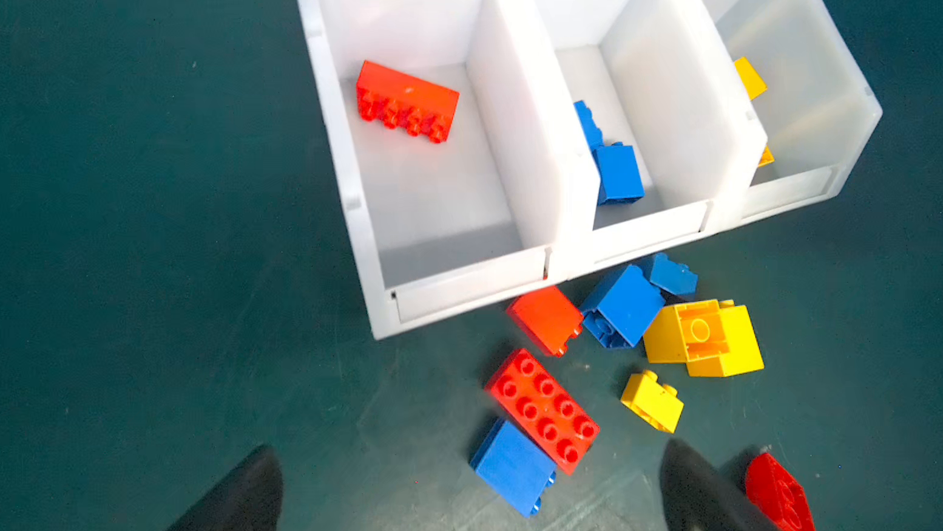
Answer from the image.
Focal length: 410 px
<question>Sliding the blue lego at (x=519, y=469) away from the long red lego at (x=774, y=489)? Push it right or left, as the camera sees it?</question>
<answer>left</answer>
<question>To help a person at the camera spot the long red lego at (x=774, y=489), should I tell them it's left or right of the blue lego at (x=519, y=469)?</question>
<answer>right</answer>
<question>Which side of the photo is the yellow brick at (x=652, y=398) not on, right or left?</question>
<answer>left</answer>
